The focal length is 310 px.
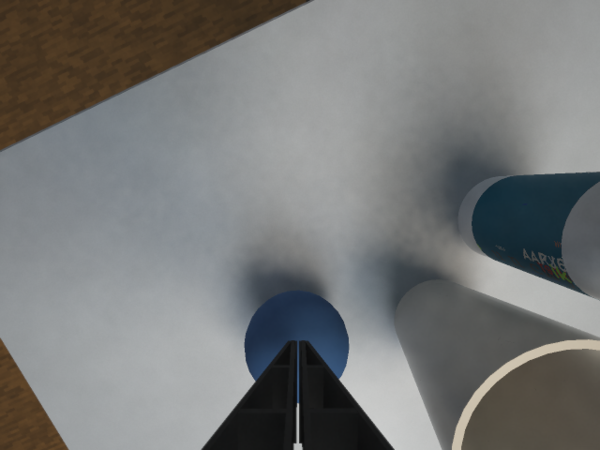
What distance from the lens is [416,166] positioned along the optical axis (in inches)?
7.11

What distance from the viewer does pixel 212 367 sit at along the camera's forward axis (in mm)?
197

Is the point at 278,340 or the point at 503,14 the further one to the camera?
the point at 503,14

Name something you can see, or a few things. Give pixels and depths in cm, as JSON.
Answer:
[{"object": "ball", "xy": [296, 324], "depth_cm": 14.3}, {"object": "cup", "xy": [480, 351], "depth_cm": 10.6}, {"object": "bottle", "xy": [538, 226], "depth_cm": 12.3}]

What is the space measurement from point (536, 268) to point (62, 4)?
1.198 metres

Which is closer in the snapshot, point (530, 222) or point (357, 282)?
point (530, 222)

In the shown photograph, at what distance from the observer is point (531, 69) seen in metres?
0.174

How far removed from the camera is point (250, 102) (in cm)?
17.6

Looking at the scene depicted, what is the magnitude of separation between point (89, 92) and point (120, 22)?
210 millimetres

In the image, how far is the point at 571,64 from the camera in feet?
0.569

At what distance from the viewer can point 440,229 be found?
0.186 m

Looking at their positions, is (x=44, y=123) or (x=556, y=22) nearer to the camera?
(x=556, y=22)

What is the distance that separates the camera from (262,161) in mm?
180

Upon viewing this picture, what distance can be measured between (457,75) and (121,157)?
0.200 m

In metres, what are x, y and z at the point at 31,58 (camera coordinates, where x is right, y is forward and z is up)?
(-0.747, 0.849, 0.463)

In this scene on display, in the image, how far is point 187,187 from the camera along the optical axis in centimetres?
18.2

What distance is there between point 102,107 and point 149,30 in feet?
2.846

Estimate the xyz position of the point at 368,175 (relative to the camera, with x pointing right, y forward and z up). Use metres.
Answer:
(0.041, 0.181, 0.029)
